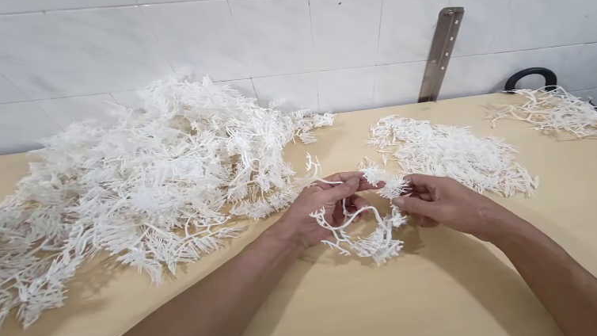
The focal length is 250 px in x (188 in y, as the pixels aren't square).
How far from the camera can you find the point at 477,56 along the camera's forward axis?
0.542 m

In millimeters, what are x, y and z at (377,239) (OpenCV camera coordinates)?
(96, 110, 326)

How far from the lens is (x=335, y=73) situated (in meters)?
0.548

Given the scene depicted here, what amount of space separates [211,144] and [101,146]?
178 millimetres

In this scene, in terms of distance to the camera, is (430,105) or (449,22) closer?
(449,22)

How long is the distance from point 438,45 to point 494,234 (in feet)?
1.715

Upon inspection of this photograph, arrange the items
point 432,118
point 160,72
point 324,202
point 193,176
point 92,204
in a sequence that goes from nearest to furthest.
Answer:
point 324,202 < point 193,176 < point 92,204 < point 160,72 < point 432,118

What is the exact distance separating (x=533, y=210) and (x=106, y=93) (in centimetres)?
83.5

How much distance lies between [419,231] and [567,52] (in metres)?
0.781

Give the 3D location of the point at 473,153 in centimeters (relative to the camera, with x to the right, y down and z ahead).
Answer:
(32.0, -3.4, 44.2)

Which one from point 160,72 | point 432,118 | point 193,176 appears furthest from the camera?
point 432,118

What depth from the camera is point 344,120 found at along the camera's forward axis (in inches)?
23.15

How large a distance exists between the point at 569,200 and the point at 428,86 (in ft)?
1.351

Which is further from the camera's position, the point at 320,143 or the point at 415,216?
the point at 320,143

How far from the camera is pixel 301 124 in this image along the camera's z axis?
57.8 cm

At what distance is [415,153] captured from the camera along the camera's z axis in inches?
18.72

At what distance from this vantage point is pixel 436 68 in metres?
0.546

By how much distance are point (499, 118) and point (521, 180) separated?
0.234 metres

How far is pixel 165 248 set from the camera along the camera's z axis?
0.388m

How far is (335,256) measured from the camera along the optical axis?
1.217 feet

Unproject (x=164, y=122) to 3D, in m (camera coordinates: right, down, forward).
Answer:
(-0.237, -0.107, 0.450)

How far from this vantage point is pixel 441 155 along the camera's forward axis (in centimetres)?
44.5

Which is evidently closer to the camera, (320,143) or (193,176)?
(193,176)
